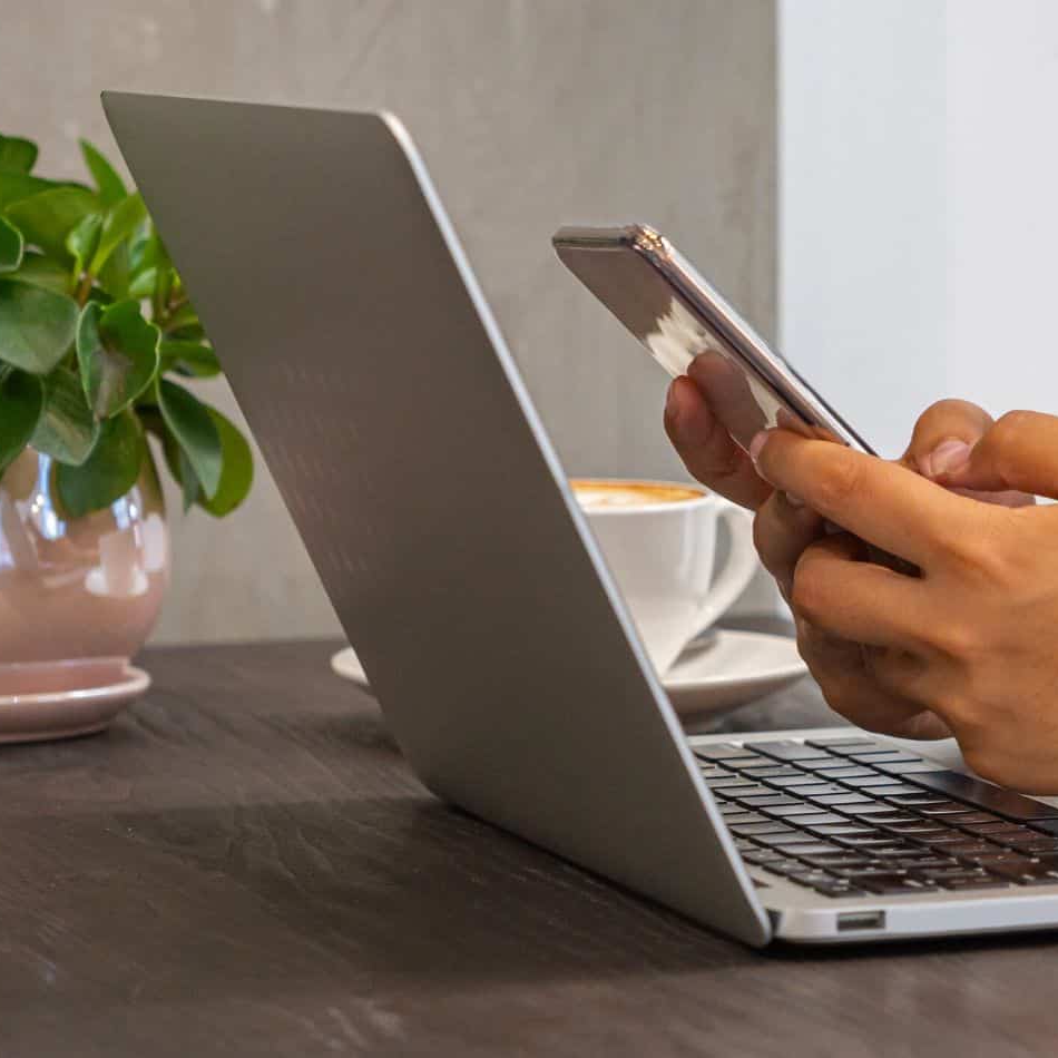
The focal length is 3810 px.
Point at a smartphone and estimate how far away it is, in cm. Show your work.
Location: (697, 333)
Endpoints: (571, 226), (873, 452)
Span in the image = sqrt((873 - 571)**2 + (452 - 226)**2) = 377 px
Real span ~ 9.8 cm
Depth = focal length * real span / span in the image = 3810 * 9.8 / 377 = 99.0 cm
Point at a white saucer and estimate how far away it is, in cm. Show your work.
Location: (697, 673)
Endpoints: (339, 673), (805, 673)
Span in the image = 805 - 339 = 466 px
Real span ~ 16.4 cm
Depth = focal length * real span / span in the image = 3810 * 16.4 / 466 = 134.1 cm
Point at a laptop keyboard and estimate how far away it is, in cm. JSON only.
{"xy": [911, 825], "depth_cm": 99.5}
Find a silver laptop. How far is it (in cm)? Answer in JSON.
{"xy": [558, 626], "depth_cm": 90.9}
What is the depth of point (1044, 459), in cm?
101.3
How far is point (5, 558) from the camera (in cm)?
125.1
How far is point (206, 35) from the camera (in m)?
1.660
